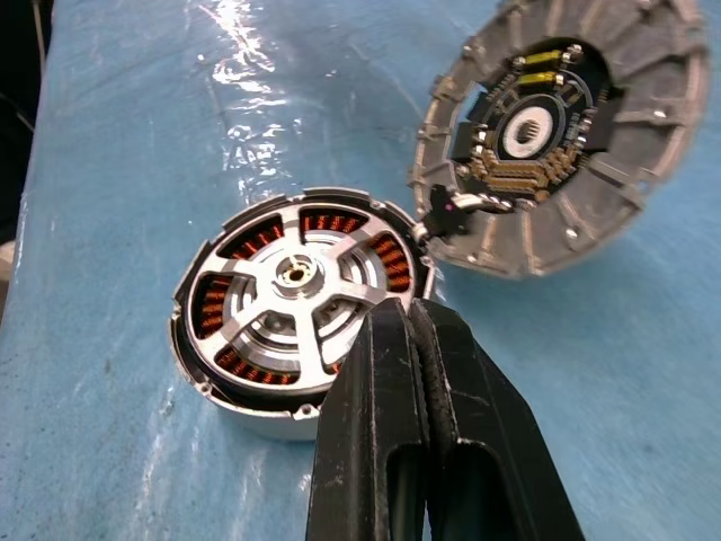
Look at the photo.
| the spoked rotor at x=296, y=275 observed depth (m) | 0.157 |
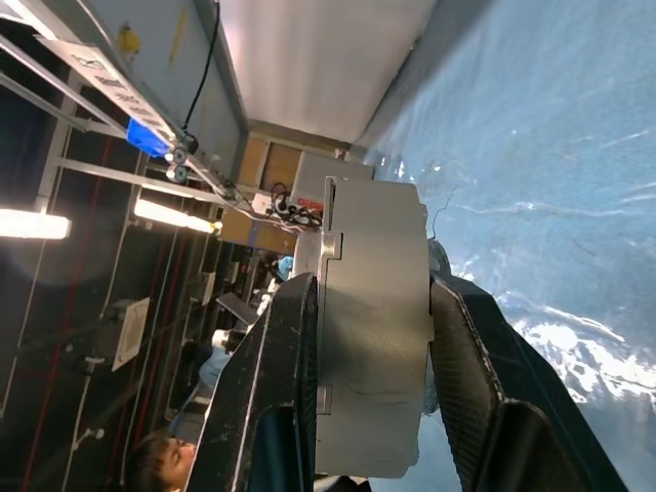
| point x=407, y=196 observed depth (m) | 0.108 |
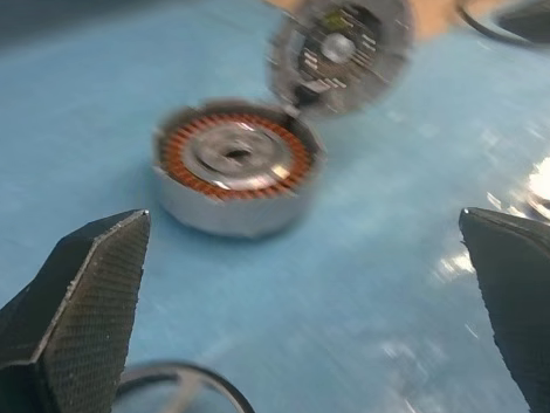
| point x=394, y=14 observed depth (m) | 0.250 |
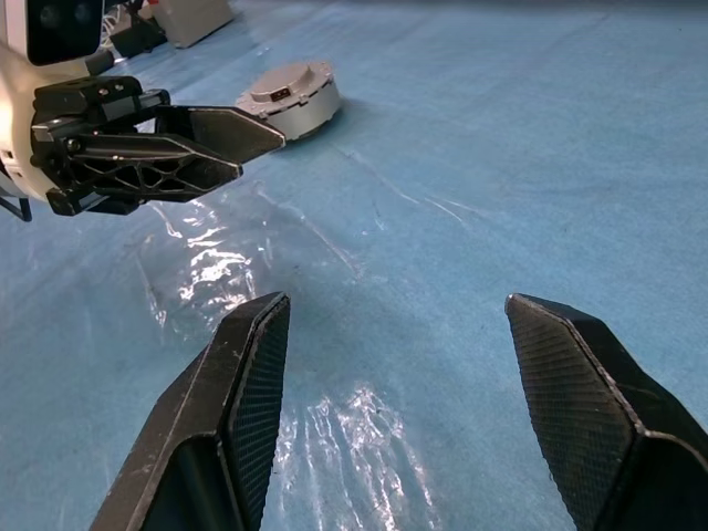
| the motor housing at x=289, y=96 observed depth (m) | 0.336 |
